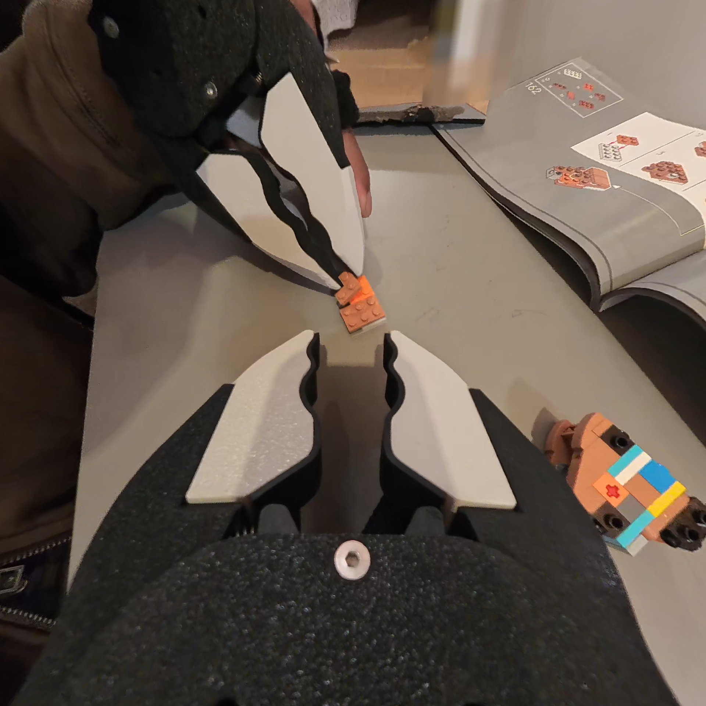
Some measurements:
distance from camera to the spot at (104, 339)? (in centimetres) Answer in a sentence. The depth of the spot at (104, 339) is 21.0 centimetres.
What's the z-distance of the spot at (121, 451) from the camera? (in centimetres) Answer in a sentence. The spot at (121, 451) lies at roughly 17.9 centimetres from the camera.
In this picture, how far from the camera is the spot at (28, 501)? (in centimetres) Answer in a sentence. The spot at (28, 501) appears at a camera distance of 16.4 centimetres.
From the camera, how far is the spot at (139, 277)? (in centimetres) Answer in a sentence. The spot at (139, 277) is at a depth of 22.5 centimetres.
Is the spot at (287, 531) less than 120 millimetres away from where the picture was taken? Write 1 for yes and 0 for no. 1
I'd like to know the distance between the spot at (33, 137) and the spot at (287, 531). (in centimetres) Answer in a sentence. The distance separating the spot at (33, 137) and the spot at (287, 531) is roughly 26.6 centimetres.
